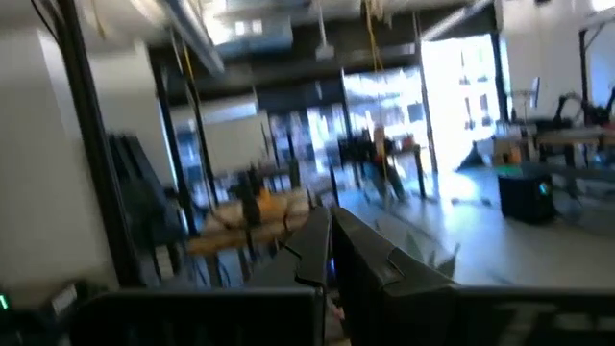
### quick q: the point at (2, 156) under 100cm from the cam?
Nope

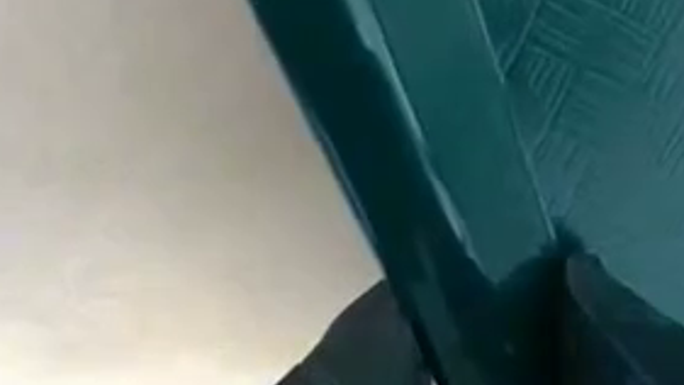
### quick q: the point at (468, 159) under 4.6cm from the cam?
Nope

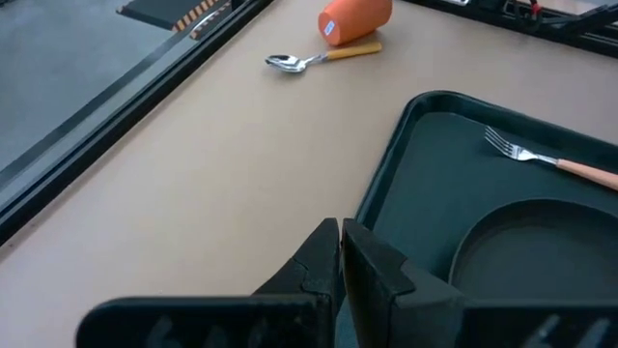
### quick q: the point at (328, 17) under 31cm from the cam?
Nope

